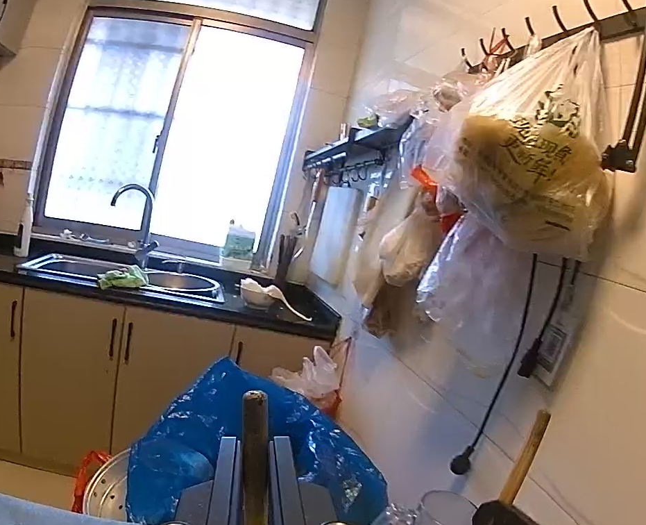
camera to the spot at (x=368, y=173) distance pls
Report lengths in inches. approximately 56.3 in
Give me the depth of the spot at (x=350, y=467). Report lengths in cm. approximately 69.7 cm
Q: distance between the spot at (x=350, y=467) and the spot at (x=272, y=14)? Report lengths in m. approximately 2.072 m
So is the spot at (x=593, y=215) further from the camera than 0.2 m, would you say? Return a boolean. true
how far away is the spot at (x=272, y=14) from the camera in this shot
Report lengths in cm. approximately 192.4 cm
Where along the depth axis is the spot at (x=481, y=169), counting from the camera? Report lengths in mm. approximately 517 mm
